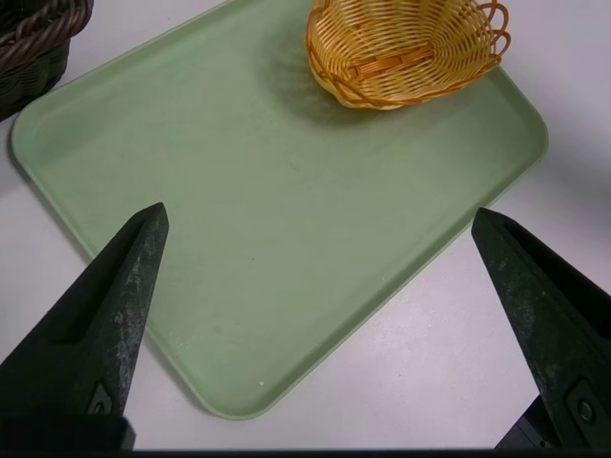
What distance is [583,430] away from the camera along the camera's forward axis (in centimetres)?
7.9

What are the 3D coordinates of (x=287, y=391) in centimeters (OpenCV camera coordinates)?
(-1.3, 11.2, 28.1)

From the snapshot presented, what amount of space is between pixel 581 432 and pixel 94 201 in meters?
0.293

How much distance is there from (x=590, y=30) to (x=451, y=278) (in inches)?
13.02

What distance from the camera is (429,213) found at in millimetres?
347

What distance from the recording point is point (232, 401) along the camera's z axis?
27.6 cm

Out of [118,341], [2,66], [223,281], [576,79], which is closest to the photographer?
[118,341]

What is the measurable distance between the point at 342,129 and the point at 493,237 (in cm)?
25.0

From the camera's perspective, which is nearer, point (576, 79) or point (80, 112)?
point (80, 112)

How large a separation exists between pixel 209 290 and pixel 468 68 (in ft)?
0.910

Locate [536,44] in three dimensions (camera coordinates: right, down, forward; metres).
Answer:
(0.235, -0.187, 0.425)

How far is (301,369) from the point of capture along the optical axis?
0.953ft

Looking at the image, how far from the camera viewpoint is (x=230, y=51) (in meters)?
0.337

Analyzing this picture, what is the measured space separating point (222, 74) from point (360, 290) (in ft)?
0.671

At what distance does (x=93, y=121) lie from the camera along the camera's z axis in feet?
0.972

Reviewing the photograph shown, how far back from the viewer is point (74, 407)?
6.3cm

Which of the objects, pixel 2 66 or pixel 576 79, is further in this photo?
pixel 576 79

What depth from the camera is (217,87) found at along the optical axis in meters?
0.327

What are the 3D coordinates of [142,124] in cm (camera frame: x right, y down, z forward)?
(-12.4, -7.9, 30.5)

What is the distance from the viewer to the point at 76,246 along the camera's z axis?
10.91 inches

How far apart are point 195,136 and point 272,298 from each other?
0.136 m

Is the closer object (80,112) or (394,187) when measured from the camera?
(80,112)

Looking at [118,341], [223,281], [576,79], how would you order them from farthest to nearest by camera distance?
[576,79] > [223,281] > [118,341]
